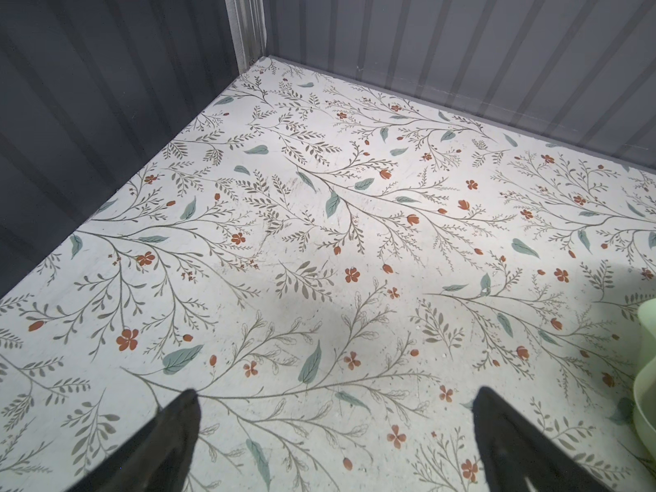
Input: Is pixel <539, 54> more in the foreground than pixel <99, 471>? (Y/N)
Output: N
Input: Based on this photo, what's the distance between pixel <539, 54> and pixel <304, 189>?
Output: 39.1 cm
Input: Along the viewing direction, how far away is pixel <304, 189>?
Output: 34.4 cm
